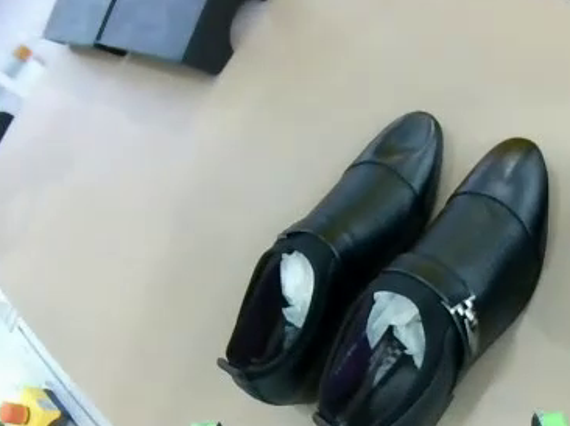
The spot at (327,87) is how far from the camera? roughly 582 millimetres
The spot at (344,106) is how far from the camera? roughly 561 millimetres
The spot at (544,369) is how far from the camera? roughly 368 millimetres
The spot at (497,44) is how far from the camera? roughly 497 millimetres
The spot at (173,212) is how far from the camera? roughly 630 millimetres
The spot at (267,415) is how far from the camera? roughly 472 millimetres
